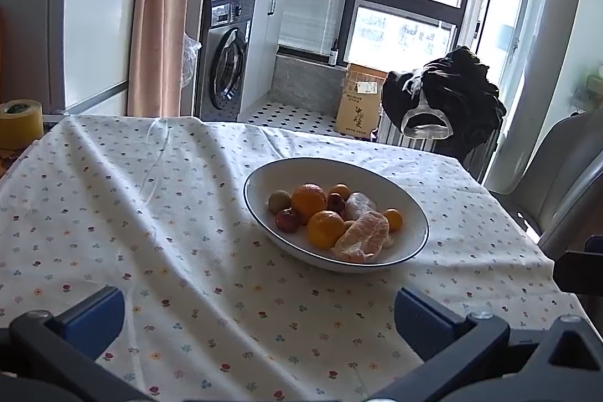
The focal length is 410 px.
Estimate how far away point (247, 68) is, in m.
2.39
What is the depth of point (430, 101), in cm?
130.5
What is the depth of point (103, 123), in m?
0.62
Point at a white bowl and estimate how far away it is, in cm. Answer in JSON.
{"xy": [285, 174], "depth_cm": 49.7}
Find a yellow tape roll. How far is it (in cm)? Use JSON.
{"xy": [17, 121], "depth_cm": 50.4}
